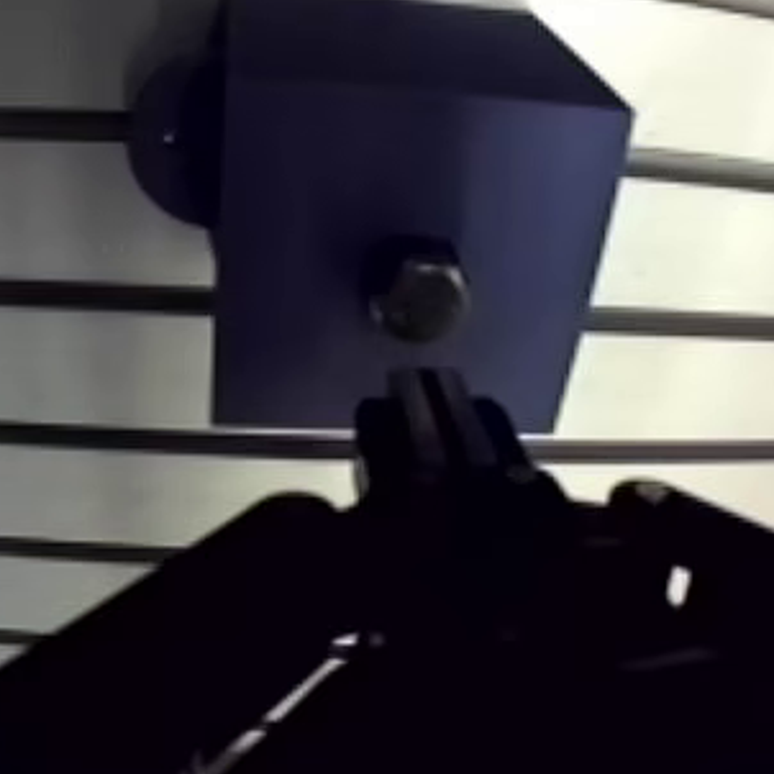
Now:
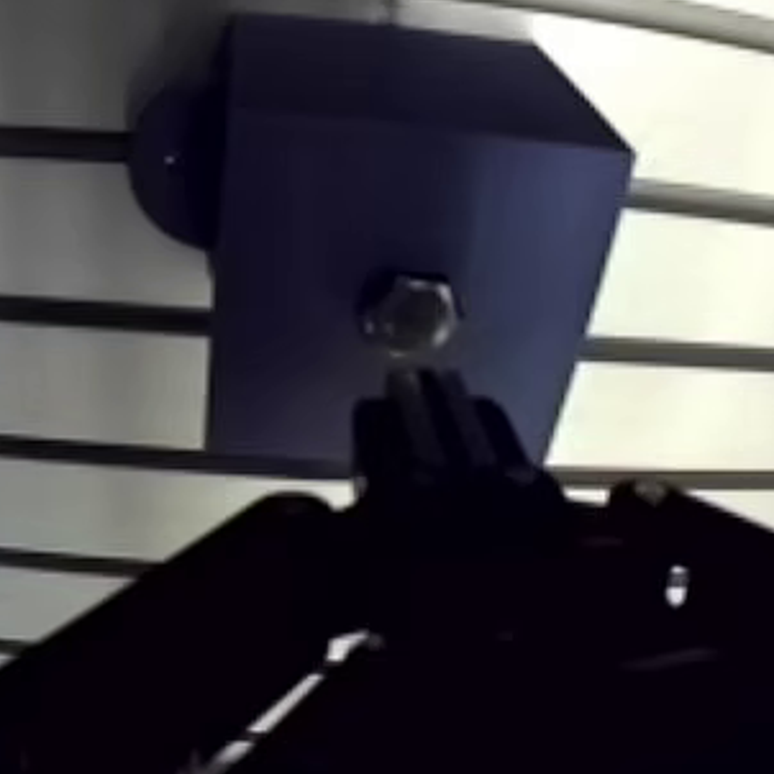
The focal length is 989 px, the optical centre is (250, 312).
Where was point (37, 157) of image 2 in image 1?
[33, 139]
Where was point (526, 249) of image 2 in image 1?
[528, 214]
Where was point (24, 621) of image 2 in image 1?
[38, 613]
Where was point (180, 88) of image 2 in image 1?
[175, 65]
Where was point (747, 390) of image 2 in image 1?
[751, 359]
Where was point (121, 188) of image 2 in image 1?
[121, 168]
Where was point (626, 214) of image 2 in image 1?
[626, 183]
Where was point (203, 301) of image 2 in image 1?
[206, 280]
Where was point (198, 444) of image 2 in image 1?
[205, 424]
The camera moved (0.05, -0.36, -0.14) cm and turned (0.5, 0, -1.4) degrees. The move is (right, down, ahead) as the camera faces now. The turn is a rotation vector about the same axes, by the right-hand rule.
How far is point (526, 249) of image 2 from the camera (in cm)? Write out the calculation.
Match in image 1: (528, 214)
Lens distortion: too large to triangulate
Depth ~ 17.8 cm
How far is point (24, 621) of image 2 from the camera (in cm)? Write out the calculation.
Match in image 1: (38, 613)
Lens distortion: too large to triangulate
Depth ~ 33.7 cm
